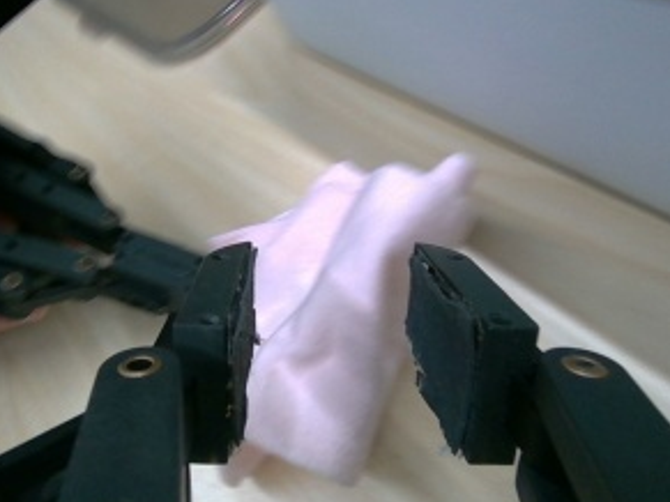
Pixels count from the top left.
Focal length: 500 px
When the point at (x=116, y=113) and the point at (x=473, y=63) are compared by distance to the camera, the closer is the point at (x=473, y=63).
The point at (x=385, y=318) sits 13 cm from the camera.
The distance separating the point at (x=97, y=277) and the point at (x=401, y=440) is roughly 11 cm.
